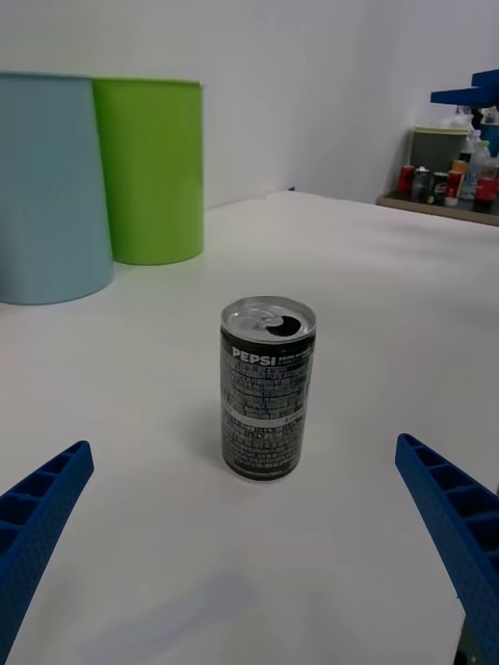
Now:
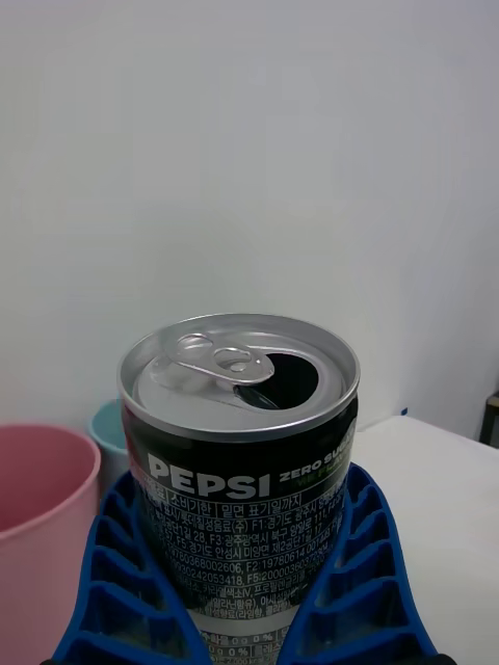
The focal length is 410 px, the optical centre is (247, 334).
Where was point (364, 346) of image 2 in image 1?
[240, 98]
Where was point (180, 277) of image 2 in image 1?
out of view
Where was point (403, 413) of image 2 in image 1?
[292, 189]
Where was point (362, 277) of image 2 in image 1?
[229, 6]
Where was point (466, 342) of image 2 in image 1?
[352, 125]
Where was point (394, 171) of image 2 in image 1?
out of view
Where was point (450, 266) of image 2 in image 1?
[332, 24]
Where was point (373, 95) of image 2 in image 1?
out of view
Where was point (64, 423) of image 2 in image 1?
out of view
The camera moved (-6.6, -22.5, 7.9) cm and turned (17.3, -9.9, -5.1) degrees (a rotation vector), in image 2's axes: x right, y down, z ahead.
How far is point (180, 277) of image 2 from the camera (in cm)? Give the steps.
Same point in image 1: out of view, so can't triangulate
Estimated depth ≈ 49.5 cm
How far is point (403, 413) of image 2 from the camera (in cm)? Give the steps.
Same point in image 1: (292, 189)
Lens distortion: small
Without the rotation = (292, 189) rotated by (-17.3, 9.9, 5.1) degrees = (369, 323)
Shift in y = 323 - 413 = -90 px
Pixels from centre = 323 - 334 = -11 px
Depth = (focal length × move down - pixels from centre × move ahead) / shift = (410 × (-22.5) - (-11) × 7.9) / (-90) = (-9225 - (-86.9)) / (-90) = -9138.1 / (-90) = 101.5 cm
